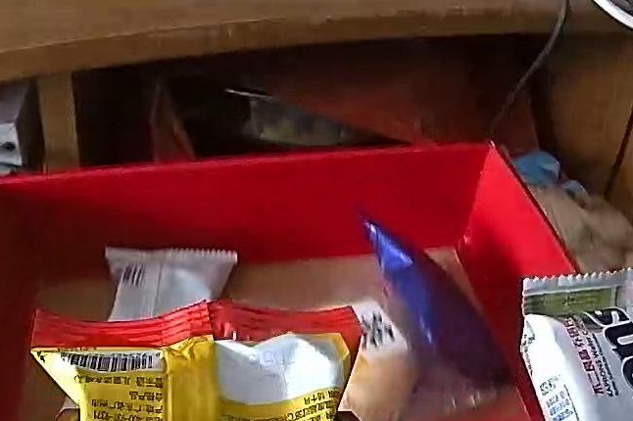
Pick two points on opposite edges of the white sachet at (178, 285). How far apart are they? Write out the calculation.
Real size ≈ 5.5 cm
Opposite edges: (115, 284), (225, 286)
Apparent size = √((225 - 115)² + (286 - 284)²) = 110 px
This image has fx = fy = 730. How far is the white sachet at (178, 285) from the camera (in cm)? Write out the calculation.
Distance = focal length × real size / apparent size = 730 × 5.5 / 110 = 36.5 cm
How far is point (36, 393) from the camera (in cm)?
34.6
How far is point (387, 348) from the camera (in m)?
0.308
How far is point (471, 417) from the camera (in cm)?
31.4
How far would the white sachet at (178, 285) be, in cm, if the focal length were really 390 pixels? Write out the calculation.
Distance = focal length × real size / apparent size = 390 × 5.5 / 110 = 19.5 cm
